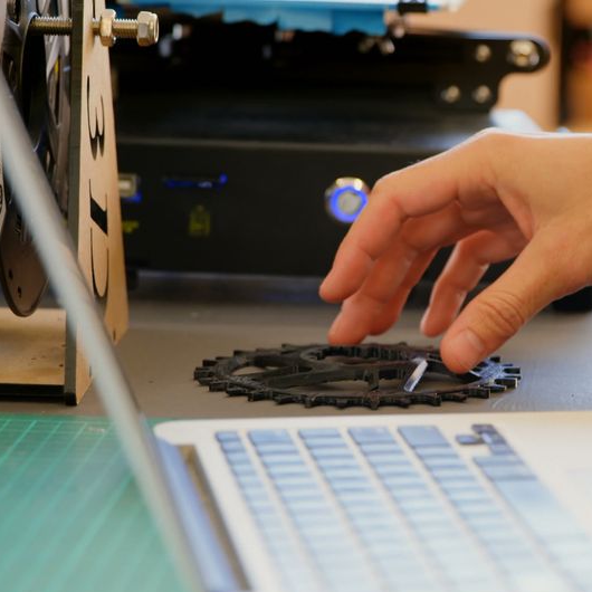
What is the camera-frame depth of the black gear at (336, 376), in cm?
120.7
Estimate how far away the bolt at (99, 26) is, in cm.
122.3
